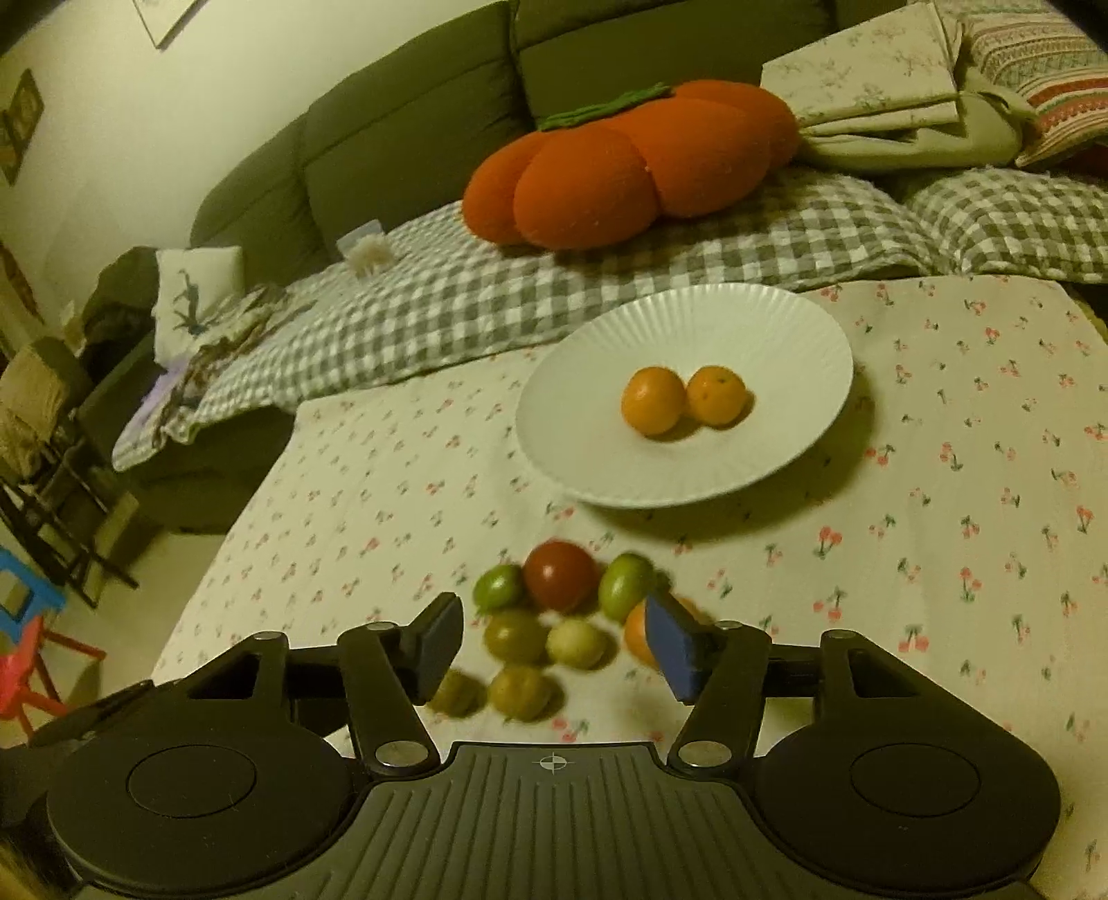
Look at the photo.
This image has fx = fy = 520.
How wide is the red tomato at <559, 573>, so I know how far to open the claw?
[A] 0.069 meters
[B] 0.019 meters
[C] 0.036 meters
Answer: [C]
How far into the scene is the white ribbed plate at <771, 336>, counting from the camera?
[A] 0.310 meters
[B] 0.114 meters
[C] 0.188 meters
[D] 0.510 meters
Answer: [A]
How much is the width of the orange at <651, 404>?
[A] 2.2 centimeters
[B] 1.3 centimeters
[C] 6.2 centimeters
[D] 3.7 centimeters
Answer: [D]
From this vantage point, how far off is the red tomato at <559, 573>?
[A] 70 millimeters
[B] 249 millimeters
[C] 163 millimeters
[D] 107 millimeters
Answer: [B]
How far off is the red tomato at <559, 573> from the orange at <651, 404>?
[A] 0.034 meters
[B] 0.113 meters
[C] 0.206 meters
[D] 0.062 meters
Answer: [B]
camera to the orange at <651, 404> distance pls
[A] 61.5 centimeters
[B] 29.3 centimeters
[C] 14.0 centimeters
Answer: [B]
